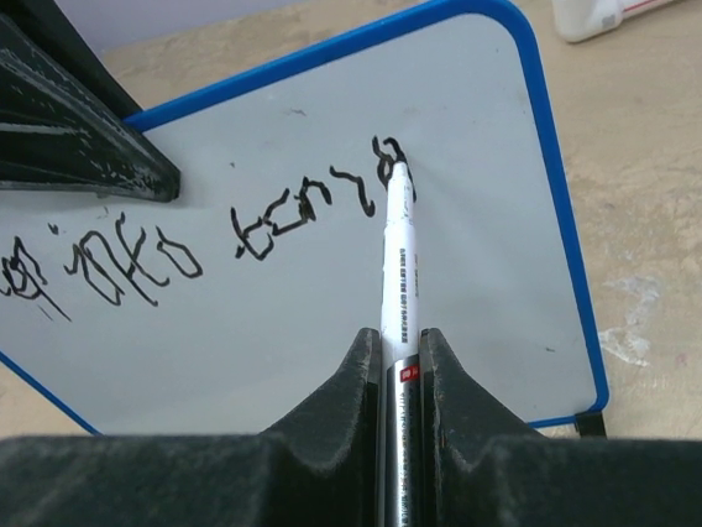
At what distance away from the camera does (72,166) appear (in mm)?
199

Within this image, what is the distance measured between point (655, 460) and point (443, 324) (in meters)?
0.20

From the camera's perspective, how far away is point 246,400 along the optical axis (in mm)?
285

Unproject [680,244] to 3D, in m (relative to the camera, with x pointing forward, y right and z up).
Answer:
(0.309, 0.202, 0.012)

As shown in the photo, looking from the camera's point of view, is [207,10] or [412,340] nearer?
[412,340]

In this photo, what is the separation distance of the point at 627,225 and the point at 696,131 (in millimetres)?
90

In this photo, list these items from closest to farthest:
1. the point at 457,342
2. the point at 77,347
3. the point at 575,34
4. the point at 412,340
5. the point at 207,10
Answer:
the point at 412,340, the point at 457,342, the point at 77,347, the point at 575,34, the point at 207,10

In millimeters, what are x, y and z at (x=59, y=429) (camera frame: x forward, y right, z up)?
(451, -233, -134)

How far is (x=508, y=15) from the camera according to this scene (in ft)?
0.50

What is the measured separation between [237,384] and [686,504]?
0.26 metres

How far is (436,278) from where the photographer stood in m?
0.22

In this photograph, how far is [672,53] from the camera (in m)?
0.39

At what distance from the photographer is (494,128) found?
17.4 cm

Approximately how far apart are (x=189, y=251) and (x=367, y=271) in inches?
2.87

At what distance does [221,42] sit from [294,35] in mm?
121

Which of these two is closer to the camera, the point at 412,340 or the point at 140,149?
the point at 412,340

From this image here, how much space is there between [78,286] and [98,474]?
24.0cm

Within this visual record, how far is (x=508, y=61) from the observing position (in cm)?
16.0

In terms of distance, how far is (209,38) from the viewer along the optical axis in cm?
74.5

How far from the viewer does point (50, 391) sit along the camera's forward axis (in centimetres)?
30.6

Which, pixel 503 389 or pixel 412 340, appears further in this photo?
pixel 503 389

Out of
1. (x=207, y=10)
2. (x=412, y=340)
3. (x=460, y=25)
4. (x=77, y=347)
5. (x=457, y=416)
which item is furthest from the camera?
(x=207, y=10)

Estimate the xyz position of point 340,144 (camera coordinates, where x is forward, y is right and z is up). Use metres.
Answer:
(0.187, -0.003, 0.041)
